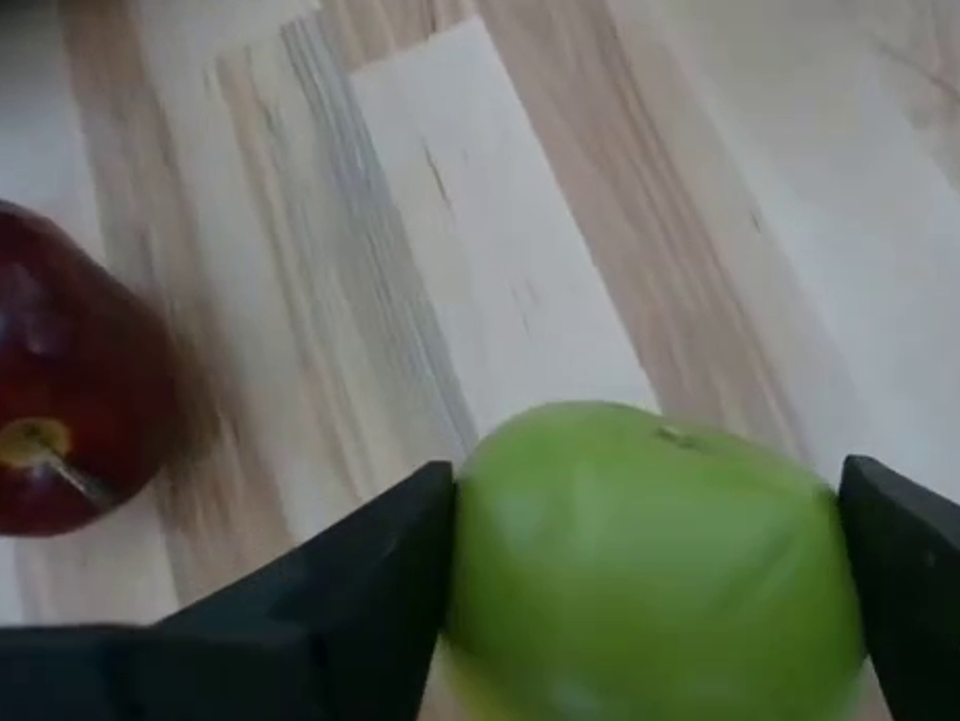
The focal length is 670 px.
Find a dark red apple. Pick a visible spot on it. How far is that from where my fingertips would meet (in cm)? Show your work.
Where the fingertips would meet: at (626, 493), depth ≈ 10.9 cm
Dark red apple: at (11, 365), depth ≈ 12.8 cm
Forward = object depth − fingertip depth = 12.8 − 10.9 = 1.9 cm
Right of the fingertips ≈ -11.6 cm
Down from the fingertips ≈ -2.1 cm
Distance = √(forward² + right² + down²) = √(1.9² + (-11.6)² + (-2.1)²) = 11.9 cm
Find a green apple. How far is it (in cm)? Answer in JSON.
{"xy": [650, 574], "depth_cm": 8.2}
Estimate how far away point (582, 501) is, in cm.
8.6
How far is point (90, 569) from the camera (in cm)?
14.7
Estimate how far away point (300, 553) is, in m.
0.071
